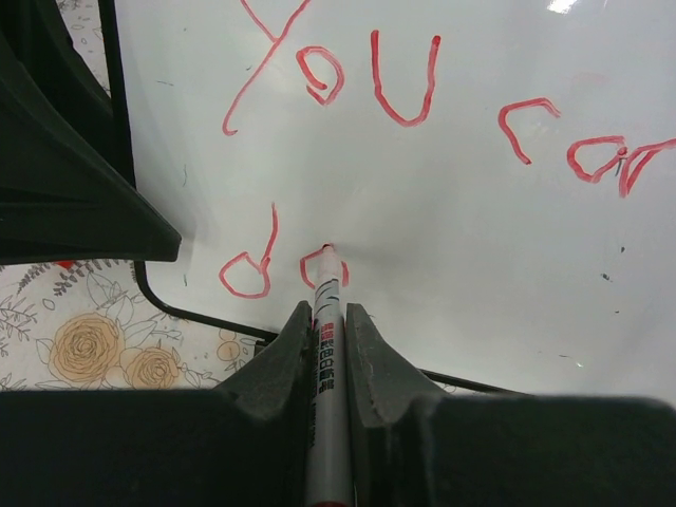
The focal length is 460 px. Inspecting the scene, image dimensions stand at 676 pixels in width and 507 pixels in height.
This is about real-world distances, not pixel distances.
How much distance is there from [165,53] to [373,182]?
8.9 centimetres

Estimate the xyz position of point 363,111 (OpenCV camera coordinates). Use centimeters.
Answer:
(0.9, -5.1, 16.4)

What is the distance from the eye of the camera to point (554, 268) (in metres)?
0.189

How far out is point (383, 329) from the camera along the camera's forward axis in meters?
0.220

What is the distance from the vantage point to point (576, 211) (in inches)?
6.84

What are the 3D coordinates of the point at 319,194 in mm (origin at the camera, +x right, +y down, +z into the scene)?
(-8, -24, 186)

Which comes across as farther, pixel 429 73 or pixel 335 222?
pixel 335 222

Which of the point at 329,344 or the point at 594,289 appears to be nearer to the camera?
the point at 329,344

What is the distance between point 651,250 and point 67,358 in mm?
288

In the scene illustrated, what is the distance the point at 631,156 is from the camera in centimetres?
15.9

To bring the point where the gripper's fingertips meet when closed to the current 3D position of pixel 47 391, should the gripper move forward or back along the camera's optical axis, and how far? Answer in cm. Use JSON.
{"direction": "back", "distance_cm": 11.5}

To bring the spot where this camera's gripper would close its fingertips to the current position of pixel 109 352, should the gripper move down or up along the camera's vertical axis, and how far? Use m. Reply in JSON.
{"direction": "down", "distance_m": 0.035}

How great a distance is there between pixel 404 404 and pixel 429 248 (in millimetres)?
127

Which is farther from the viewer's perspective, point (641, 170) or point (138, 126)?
point (138, 126)

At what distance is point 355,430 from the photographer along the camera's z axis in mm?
83

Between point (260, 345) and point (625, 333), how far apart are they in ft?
0.570

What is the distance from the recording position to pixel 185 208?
201mm

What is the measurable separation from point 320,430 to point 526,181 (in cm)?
12.4

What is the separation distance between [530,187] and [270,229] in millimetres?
107

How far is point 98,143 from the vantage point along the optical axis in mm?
190

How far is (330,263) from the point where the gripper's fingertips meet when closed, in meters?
0.039

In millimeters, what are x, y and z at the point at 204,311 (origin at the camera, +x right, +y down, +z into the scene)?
(-69, 30, 236)

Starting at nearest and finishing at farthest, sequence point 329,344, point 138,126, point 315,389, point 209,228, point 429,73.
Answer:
1. point 315,389
2. point 329,344
3. point 429,73
4. point 138,126
5. point 209,228

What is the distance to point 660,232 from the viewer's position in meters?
0.173

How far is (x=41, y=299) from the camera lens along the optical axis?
259 millimetres

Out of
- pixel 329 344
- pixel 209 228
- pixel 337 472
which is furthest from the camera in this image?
pixel 209 228

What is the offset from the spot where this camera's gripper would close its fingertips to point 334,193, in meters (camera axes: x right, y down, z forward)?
(0.000, -0.044, 0.036)
